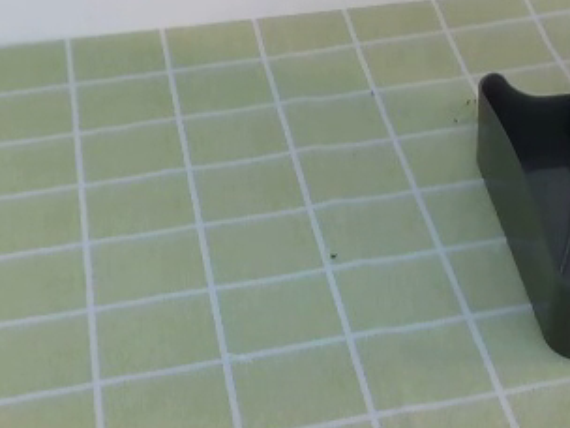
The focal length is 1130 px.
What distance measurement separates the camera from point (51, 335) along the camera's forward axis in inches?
17.68

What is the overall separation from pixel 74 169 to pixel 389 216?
14.7 centimetres

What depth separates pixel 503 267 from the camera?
1.519ft

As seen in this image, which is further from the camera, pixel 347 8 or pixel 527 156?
pixel 347 8

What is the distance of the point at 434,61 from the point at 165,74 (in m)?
0.136

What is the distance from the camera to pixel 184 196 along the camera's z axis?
50.9 cm

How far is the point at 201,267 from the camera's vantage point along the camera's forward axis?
0.474 metres

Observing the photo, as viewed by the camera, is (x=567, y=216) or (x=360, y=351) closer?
(x=360, y=351)

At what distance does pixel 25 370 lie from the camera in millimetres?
436

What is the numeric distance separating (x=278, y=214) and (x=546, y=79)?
0.534ft

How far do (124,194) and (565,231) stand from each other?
7.69 inches

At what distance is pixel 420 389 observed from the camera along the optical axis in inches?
16.39

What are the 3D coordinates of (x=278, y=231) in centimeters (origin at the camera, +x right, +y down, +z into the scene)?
(-0.3, 0.8, 48.8)

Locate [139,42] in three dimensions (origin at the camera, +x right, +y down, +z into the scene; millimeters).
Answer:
(-75, -89, 605)

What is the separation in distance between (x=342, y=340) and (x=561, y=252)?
0.348 feet

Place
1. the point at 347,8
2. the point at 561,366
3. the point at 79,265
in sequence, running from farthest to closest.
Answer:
the point at 347,8 > the point at 79,265 > the point at 561,366

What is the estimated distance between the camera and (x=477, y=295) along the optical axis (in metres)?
0.452

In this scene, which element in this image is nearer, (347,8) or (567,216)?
(567,216)

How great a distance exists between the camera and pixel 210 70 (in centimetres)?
58.3

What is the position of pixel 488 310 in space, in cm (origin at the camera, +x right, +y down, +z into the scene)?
(8.1, 3.8, 44.5)

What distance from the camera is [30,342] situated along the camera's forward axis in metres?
0.447

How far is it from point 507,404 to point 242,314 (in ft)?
0.366

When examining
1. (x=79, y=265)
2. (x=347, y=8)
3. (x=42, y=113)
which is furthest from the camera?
(x=347, y=8)
